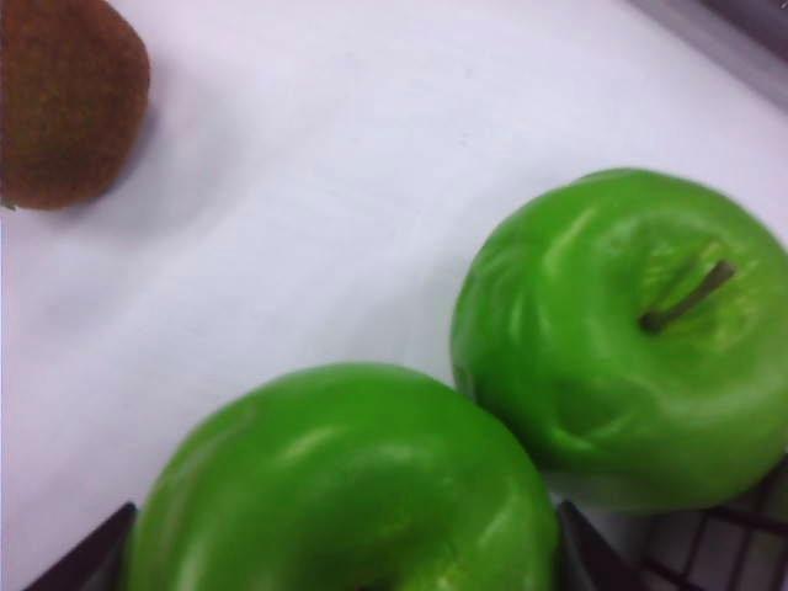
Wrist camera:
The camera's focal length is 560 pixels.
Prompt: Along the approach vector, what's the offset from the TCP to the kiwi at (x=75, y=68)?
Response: 10.0 cm

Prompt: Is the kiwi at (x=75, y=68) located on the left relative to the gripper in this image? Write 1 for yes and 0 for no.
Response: 1

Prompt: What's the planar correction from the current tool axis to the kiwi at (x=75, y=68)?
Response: 8.2 cm to the left / 5.4 cm up

